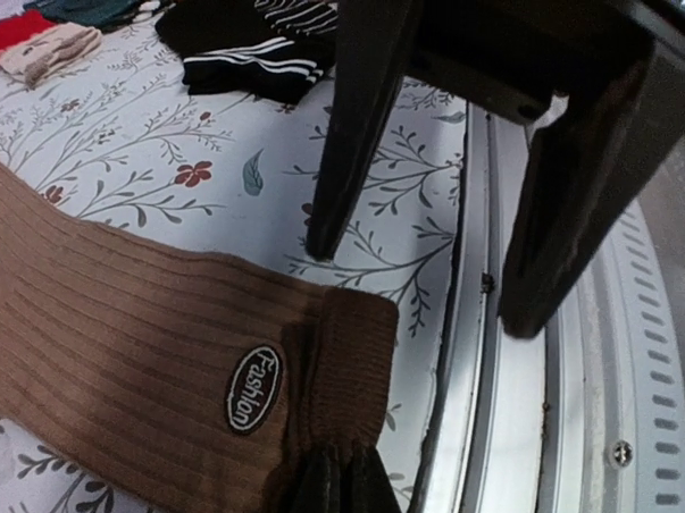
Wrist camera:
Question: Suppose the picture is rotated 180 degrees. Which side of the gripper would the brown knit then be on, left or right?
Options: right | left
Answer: right

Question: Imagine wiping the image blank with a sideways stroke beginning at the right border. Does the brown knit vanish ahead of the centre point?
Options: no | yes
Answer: no

